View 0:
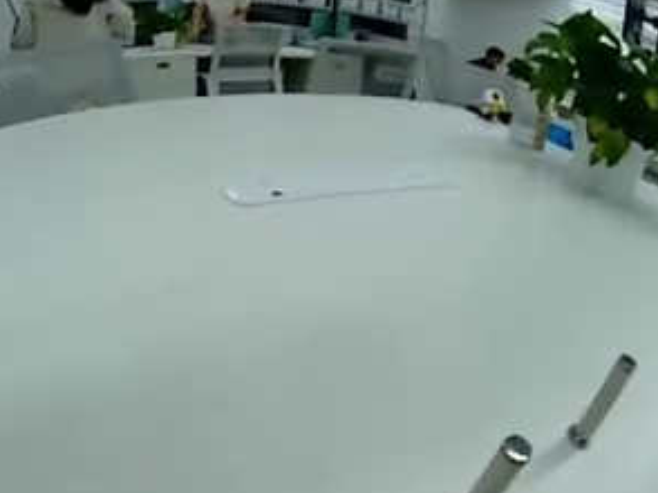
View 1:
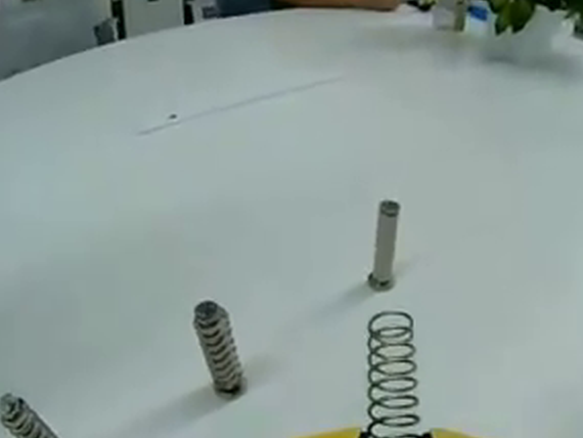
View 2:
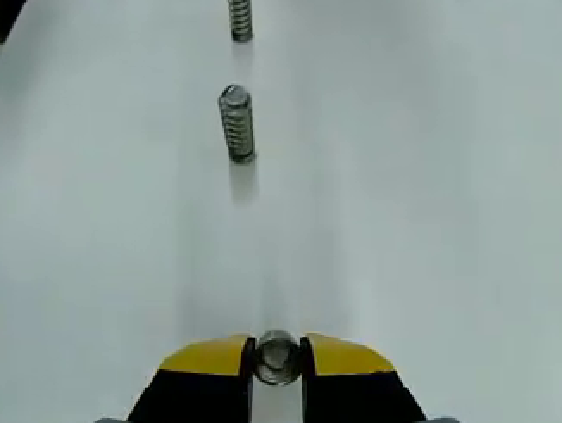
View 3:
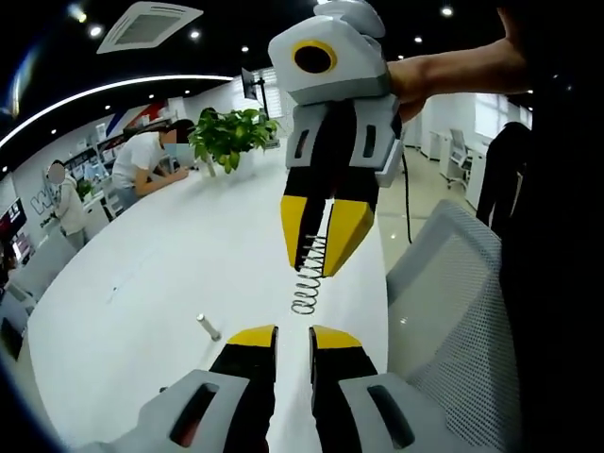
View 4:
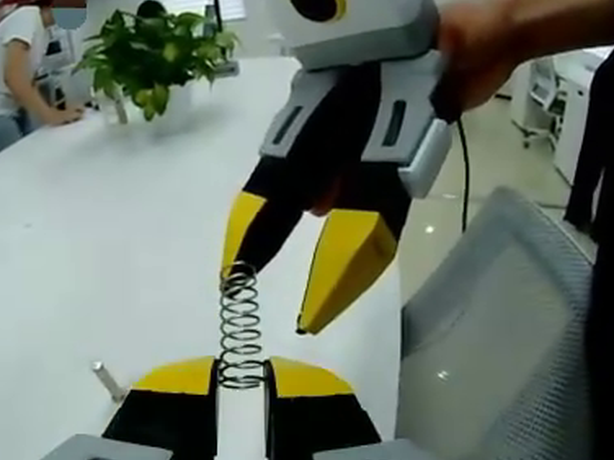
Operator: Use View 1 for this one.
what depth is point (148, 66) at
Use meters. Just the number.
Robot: 0.705
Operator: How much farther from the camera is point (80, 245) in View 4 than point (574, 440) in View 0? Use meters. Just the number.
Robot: 0.201
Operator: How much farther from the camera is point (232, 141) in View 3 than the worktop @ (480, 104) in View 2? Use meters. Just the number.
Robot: 0.423
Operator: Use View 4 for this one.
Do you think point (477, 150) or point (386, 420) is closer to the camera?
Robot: point (386, 420)
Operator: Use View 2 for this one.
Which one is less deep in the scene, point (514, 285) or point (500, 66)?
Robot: point (514, 285)
